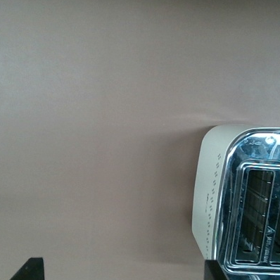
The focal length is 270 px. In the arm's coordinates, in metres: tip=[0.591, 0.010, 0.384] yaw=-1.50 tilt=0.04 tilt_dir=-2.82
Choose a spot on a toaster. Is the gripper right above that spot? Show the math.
Toaster: at (262, 201)
Going straight down, the gripper lands at: (135, 166)
Gap right in the image ≈ 0.186 m
Gap up in the image ≈ -0.028 m
Image right, in the arm's axes = (cos(yaw), sin(yaw)) = (cos(-1.50), sin(-1.50)) = (0.071, -0.997)
Image up, in the arm's axes = (-sin(yaw), cos(yaw)) = (0.997, 0.071)
Move = gap right * image right + gap up * image up = 0.186 * (0.071, -0.997) + (-0.028) * (0.997, 0.071) = (-0.015, -0.187) m
New position = tip + move = (0.591, 0.010) + (-0.015, -0.187) = (0.576, -0.177) m
Length of the move = sqrt((-0.015)^2 + (-0.187)^2) = 0.188 m
Lined up (within 0.02 m)? 0.188 >= 0.02, so no
